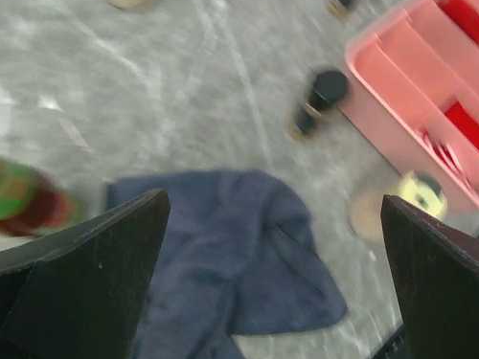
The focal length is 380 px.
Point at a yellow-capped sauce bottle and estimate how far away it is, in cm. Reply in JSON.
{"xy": [25, 206], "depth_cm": 24.6}
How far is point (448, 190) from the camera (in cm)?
40.3
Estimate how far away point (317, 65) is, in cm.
48.6
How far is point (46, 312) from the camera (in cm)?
7.6
